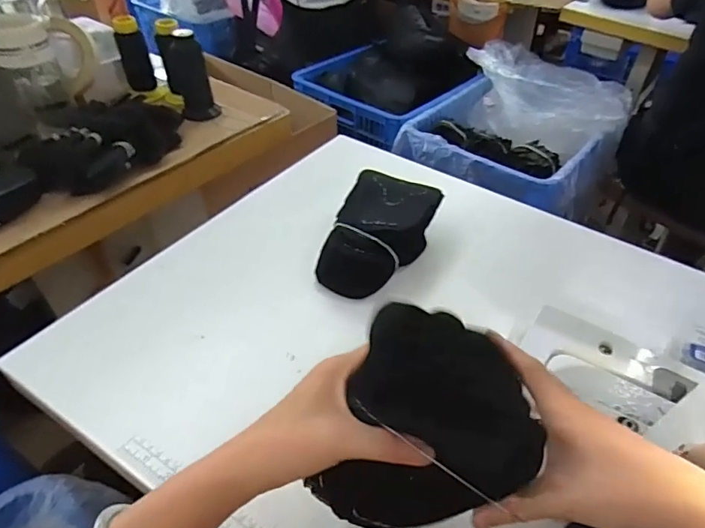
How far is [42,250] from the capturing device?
61.0cm

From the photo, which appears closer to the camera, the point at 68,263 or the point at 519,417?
the point at 519,417

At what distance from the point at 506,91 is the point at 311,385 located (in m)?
1.232

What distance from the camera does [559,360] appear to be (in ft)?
1.485

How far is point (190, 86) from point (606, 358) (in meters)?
0.698

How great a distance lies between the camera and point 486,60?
131.4 centimetres

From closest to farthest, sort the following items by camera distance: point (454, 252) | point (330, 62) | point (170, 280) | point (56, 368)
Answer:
1. point (56, 368)
2. point (170, 280)
3. point (454, 252)
4. point (330, 62)

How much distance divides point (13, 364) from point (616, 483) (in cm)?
50.1

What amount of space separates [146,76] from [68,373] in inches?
21.74

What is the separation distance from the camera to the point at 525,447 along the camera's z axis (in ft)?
0.990

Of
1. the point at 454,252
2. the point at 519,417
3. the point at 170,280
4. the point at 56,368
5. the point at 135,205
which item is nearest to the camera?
the point at 519,417

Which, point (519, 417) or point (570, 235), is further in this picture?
point (570, 235)

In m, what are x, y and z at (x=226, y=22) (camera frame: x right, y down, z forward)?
(-0.430, -0.835, 1.731)

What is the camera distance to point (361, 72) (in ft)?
4.596

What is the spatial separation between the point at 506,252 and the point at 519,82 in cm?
87.4

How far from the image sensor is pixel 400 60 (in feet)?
4.840

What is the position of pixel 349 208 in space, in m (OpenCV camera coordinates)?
(-0.002, -0.063, 0.562)

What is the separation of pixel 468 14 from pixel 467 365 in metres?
1.463

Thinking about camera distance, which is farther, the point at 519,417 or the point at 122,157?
the point at 122,157

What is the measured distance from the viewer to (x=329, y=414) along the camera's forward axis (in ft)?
0.985

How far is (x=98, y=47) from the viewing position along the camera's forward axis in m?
0.788

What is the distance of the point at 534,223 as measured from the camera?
2.275 feet

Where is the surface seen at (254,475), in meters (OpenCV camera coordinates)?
(-0.057, 0.125, 0.295)
